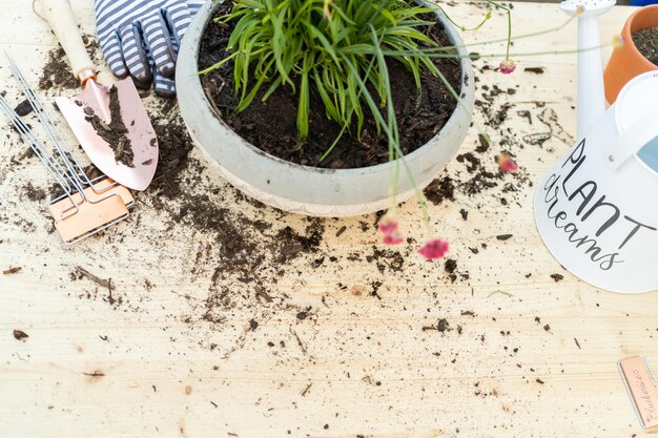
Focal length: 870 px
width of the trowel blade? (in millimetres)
Just about 90 mm.

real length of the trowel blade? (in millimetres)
I make the trowel blade about 144 mm.

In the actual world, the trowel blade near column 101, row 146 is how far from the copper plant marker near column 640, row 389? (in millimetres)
Roughly 711 mm in a straight line.

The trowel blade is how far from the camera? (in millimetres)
That's 1070 mm.

